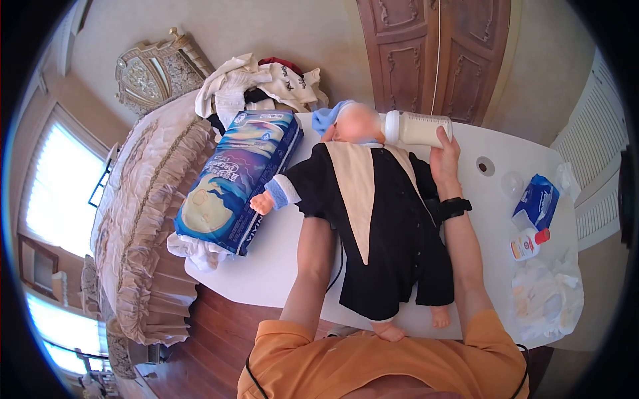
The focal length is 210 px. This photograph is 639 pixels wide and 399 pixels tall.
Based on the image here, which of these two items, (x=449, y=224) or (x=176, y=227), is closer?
(x=449, y=224)

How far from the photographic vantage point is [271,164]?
0.460m

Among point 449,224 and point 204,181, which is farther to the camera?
point 204,181

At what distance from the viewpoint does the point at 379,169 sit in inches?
13.69

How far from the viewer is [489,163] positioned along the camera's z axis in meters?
0.401

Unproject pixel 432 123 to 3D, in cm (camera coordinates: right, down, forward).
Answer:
(20.5, -13.6, 32.4)

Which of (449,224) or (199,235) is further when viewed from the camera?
(199,235)

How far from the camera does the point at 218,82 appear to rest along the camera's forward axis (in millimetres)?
827

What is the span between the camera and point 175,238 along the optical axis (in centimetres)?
38.0

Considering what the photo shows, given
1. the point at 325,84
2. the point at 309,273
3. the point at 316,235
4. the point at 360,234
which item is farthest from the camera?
the point at 325,84

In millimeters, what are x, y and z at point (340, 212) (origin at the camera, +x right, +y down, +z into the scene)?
(31, 25, 339)

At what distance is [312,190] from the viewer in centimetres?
35.3

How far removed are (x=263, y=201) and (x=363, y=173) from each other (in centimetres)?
17.6

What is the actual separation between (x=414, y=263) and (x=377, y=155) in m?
0.202

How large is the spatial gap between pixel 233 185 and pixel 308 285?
0.852 ft

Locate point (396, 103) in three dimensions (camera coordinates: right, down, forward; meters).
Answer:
(0.518, -0.644, 1.241)

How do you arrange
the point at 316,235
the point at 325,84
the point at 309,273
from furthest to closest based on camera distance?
the point at 325,84 > the point at 316,235 > the point at 309,273

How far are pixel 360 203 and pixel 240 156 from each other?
0.302m

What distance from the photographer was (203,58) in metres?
1.066

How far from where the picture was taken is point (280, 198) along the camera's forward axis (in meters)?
0.336

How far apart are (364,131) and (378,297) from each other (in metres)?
0.319

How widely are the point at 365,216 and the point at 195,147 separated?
129.6 cm

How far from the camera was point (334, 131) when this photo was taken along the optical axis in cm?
42.2
